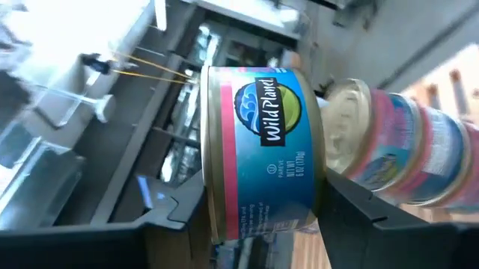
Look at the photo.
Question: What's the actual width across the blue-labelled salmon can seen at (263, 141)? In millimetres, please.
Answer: Approximately 43 mm.

